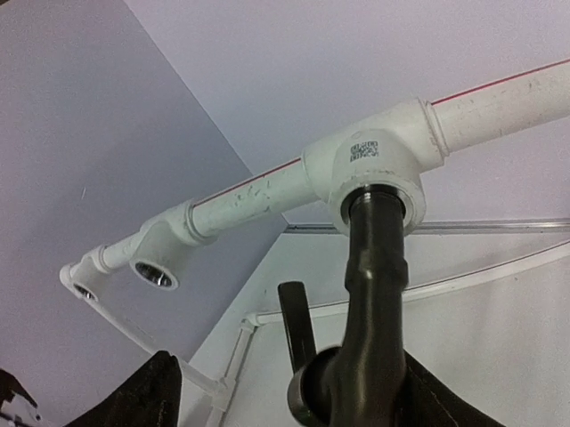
[request] Estimate the extra distance from the camera to point (69, 285) compared with point (527, 96).
[reply] around 18.3 centimeters
[request] If I drew a straight line from point (69, 285) to point (281, 237), how long would it be?
[reply] around 66.8 centimeters
[request] Tell me which of point (215, 333) and point (344, 198) sits nearer to the lens.
[reply] point (344, 198)
[request] Report the depth value at point (281, 237).
[reply] around 89.8 centimeters
[request] Is point (205, 36) less than 100 centimeters out from the lens? Write 1 for yes and 0 for no.
[reply] 1
[request] In this picture, how far from the camera is point (100, 371)?
[reply] around 55.3 centimeters
